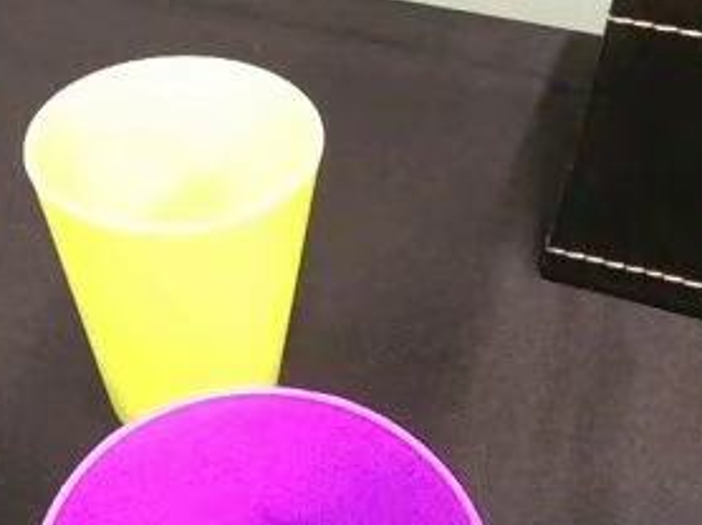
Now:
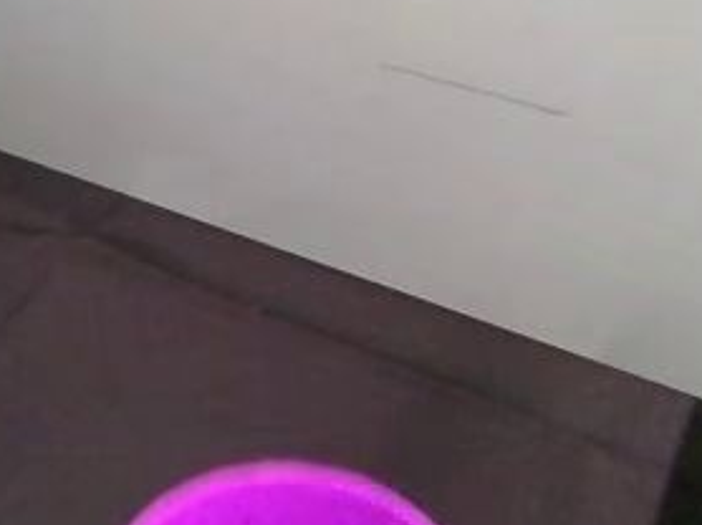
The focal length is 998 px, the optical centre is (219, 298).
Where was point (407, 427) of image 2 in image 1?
[310, 71]
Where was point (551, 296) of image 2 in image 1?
hidden
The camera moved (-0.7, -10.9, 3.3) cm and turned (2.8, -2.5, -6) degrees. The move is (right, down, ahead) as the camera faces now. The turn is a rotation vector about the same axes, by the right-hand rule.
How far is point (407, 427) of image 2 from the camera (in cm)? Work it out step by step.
Match in image 1: (310, 71)
Lens distortion: small
With the camera's turn undone = (310, 71) rotated by (-2.8, 2.5, 6) degrees = (374, 134)
Shift in y = 134 − 427 = -293 px
Pixels from centre = 134 − 298 = -164 px
Depth = (focal length × move down − pixels from centre × move ahead) ÷ shift = (998 × (-10.9) − (-164) × 3.3) ÷ (-293) = (-10878.2 − (-541.2)) ÷ (-293) = -10337 ÷ (-293) = 35.3 cm
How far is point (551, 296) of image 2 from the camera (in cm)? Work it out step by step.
Match in image 1: hidden, so can't triangulate
Depth ≈ 68.3 cm
